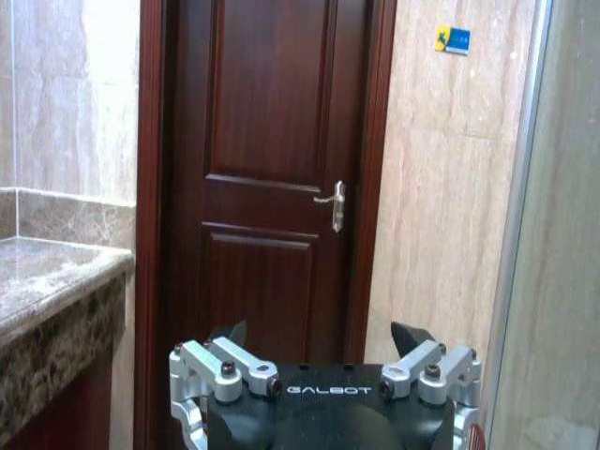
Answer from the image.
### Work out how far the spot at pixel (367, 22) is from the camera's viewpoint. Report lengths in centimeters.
Maybe 109.4 cm.

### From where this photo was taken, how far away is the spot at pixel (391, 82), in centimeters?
That's 104.7 cm.

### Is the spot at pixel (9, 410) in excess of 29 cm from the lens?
yes

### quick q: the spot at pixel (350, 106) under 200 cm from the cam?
yes

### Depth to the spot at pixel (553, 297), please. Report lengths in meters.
It's roughly 1.086 m from the lens.

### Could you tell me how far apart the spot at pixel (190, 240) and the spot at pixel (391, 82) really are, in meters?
I get 0.833 m.

